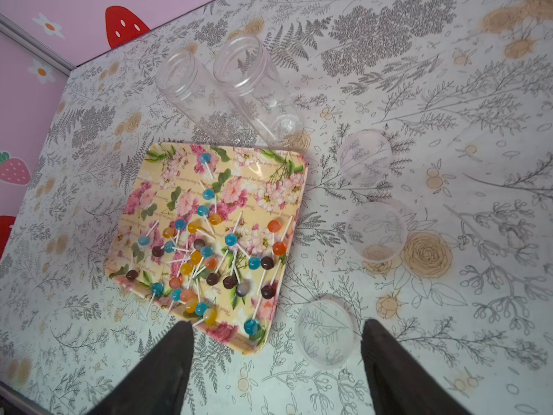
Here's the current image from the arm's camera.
- distance from camera to the tray located at column 162, row 172 (cm)?
- About 38.9 centimetres from the camera.
- Does the camera see point column 339, row 242 from a shorter distance than point column 39, row 127? Return a boolean.
- true
- i need the depth for point column 103, row 132
Give it in cm.
- I'd say 51.3 centimetres.
- Less than 19 centimetres between the lens and point column 100, row 273? Return a boolean.
- false
- Which is closer: point column 175, row 143, point column 363, row 141?
- Point column 363, row 141 is in front.
- Point column 100, row 358 is less than 20 centimetres from camera, true? Return a boolean.
- false
